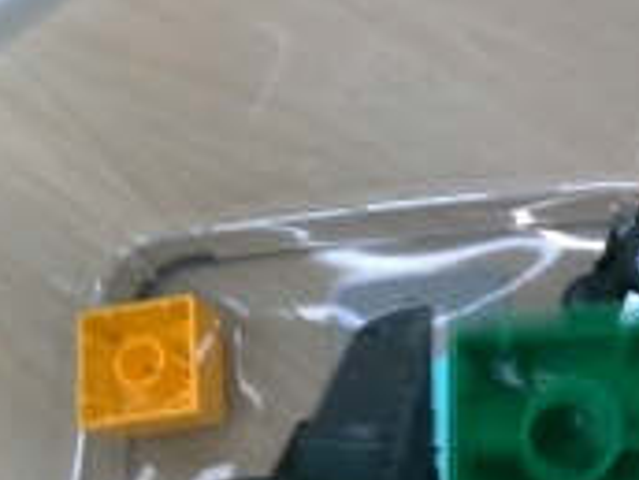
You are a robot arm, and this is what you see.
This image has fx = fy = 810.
the spot at (243, 109) z distance from camera:
28 centimeters.
3D distance between the spot at (365, 117) and the spot at (261, 217):
5 centimeters.
measured depth of the spot at (351, 31):
29 centimeters.
the spot at (239, 173) camera depth:
27 centimeters.
the spot at (365, 117) depth estimate:
27 centimeters.
range the spot at (351, 31) to the spot at (243, 109):
5 centimeters.
